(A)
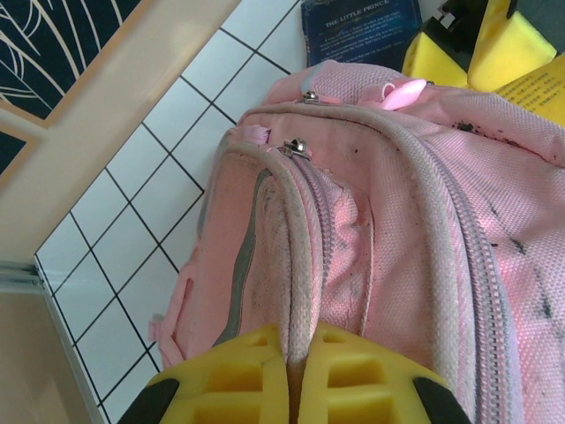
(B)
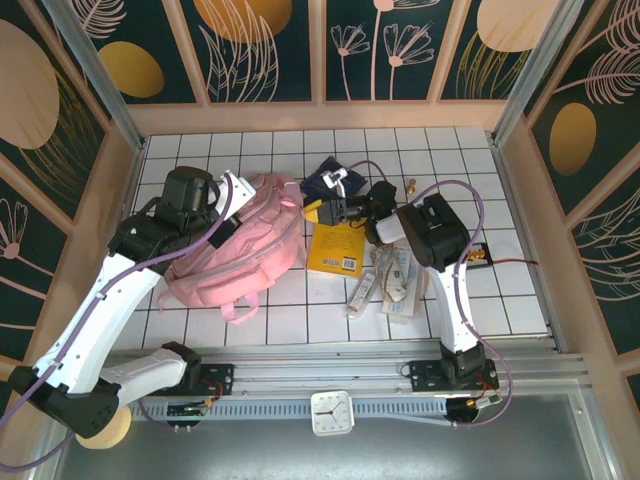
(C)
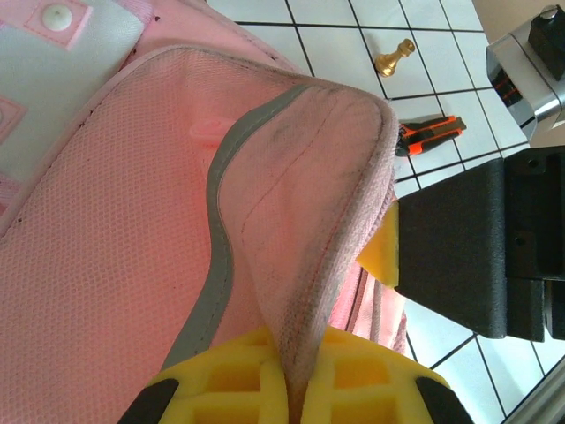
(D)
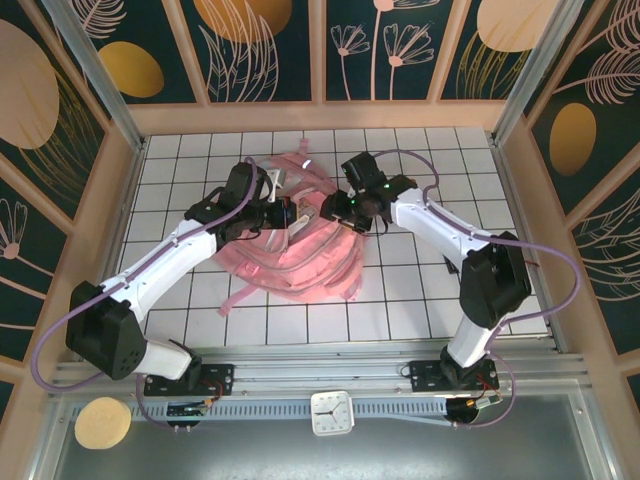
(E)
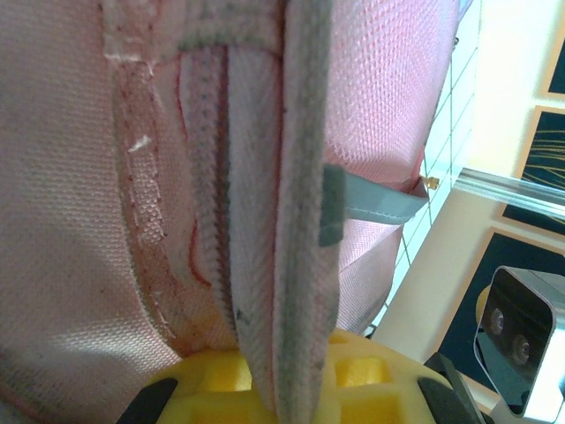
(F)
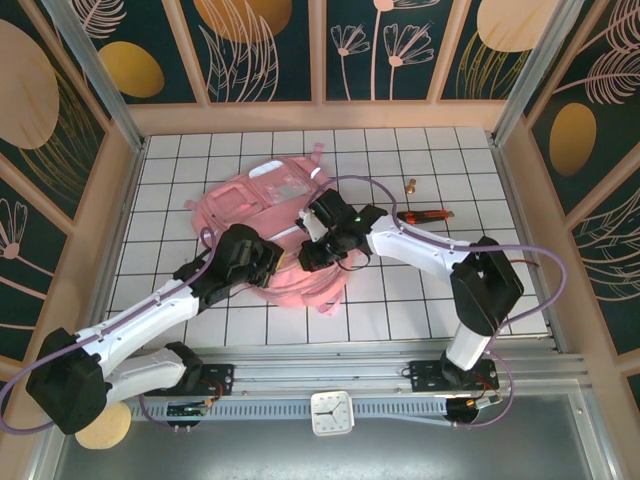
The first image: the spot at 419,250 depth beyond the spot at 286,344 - 0.02 m
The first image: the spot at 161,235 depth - 0.50 m
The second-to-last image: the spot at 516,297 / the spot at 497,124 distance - 0.67 m
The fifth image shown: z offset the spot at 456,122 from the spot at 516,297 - 0.50 m
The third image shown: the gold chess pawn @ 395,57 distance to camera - 0.42 m
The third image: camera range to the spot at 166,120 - 0.21 m
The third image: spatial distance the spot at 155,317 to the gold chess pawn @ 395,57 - 0.39 m
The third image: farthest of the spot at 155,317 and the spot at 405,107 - the spot at 405,107
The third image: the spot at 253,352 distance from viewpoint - 0.07 m
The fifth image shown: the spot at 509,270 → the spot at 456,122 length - 0.57 m
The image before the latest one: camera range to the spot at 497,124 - 0.67 m
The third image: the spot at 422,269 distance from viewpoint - 0.13 m
